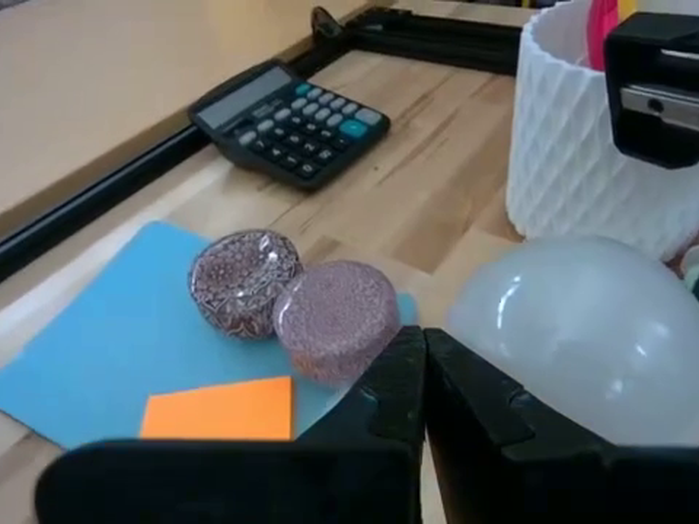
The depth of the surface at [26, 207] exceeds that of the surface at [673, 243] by 6.6 in.
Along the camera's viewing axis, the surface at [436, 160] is 15.1 in out.
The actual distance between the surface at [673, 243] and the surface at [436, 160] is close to 7.2 in.
